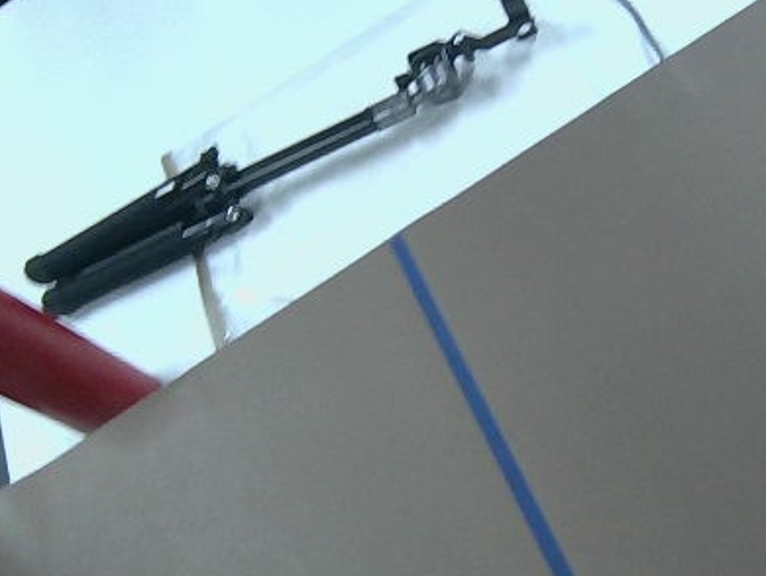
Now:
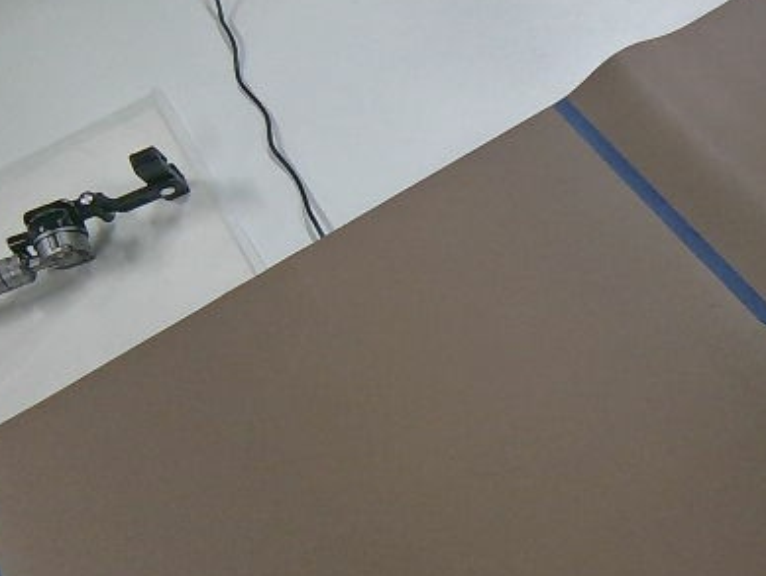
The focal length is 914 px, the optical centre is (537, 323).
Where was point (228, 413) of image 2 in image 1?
[623, 194]
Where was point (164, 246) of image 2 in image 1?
[519, 82]
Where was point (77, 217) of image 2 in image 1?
[450, 56]
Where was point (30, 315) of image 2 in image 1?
[412, 144]
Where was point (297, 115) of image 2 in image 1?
out of view
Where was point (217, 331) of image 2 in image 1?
[604, 128]
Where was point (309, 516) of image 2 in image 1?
[705, 274]
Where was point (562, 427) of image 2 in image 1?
out of view
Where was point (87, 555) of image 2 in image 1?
[517, 308]
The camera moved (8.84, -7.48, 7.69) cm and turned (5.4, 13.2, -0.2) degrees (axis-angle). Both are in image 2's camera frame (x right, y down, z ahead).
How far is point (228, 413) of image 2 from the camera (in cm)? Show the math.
In image 1: (623, 194)
Lens distortion: small
Without the rotation = (623, 194) rotated by (-5.4, -13.2, 0.2) degrees = (412, 281)
Shift in x = 412 − 228 = 184 px
Pixels from centre = 412 − 537 = -125 px
Depth = (focal length × move right − pixels from centre × move ahead) ÷ shift = (914 × 8.84 − (-125) × 7.69) ÷ 184 = (8079.76 − (-961.25)) ÷ 184 = 9041.01 ÷ 184 = 49.1 cm
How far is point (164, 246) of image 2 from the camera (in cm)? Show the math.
In image 1: (519, 82)
Lens distortion: small
Without the rotation = (519, 82) rotated by (-5.4, -13.2, 0.2) degrees = (307, 166)
Shift in x = 307 − 164 = 143 px
Pixels from centre = 307 − 537 = -230 px
Depth = (focal length × move right − pixels from centre × move ahead) ÷ shift = (914 × 8.84 − (-230) × 7.69) ÷ 143 = (8079.76 − (-1768.7)) ÷ 143 = 9848.46 ÷ 143 = 68.9 cm
